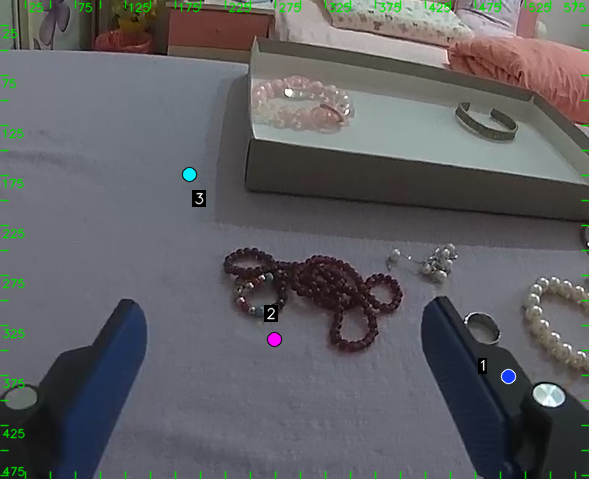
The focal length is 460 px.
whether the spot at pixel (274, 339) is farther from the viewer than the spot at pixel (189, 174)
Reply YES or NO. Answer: NO.
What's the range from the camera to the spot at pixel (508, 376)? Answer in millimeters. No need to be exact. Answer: 81 mm.
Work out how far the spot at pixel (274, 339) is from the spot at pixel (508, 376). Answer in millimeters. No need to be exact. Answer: 124 mm.
